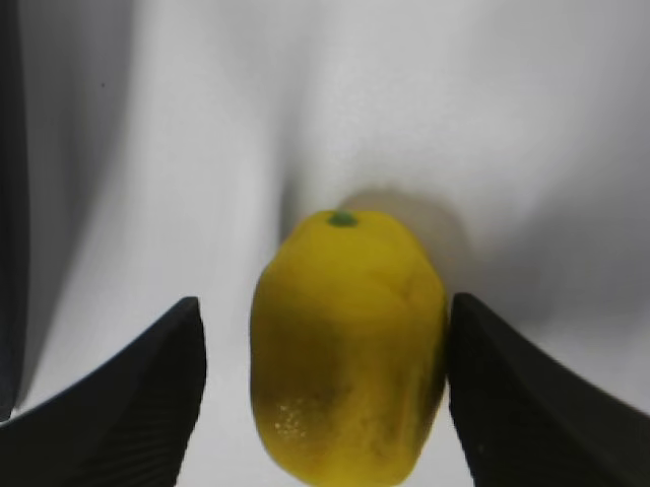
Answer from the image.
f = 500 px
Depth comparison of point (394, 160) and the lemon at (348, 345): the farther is point (394, 160).
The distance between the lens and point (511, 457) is 8.4 cm.
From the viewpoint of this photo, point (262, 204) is 14.5 cm away.
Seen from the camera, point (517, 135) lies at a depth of 11.5 cm.
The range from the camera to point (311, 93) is 13.0 cm.
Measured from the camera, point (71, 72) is 15.4 cm away.
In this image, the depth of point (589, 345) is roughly 12.4 cm.
